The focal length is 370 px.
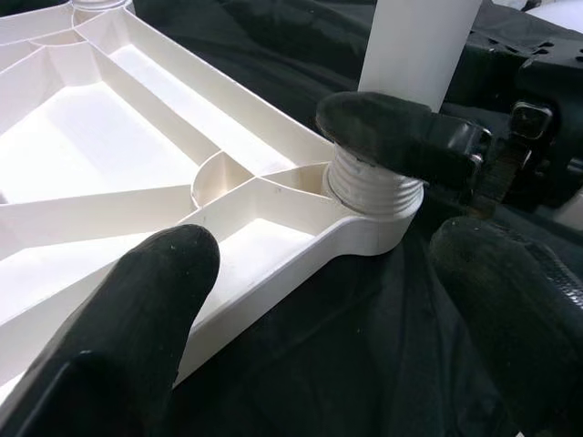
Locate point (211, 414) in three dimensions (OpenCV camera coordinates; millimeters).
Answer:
(-34, 79, 147)

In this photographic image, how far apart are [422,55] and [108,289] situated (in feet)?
0.42

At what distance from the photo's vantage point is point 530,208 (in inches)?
5.40

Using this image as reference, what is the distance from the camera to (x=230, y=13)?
348 millimetres

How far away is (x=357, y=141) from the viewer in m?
0.14

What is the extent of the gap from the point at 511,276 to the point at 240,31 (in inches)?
13.32

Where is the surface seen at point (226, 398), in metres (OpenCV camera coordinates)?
(-0.029, 0.074, 0.151)

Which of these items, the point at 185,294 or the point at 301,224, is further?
the point at 301,224

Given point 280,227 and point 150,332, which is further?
point 280,227

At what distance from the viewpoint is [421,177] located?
137 mm

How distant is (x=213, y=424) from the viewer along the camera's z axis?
5.70 inches

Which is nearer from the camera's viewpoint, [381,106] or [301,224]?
[381,106]

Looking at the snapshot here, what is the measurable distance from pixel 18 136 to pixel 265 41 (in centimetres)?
21.0

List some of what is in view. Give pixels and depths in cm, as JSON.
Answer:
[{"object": "socket", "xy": [373, 195], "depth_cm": 17.3}]

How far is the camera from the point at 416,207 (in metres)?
0.19

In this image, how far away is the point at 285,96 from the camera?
28.9 cm

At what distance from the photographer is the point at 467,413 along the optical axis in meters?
0.16

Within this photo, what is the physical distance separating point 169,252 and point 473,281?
2.60 inches
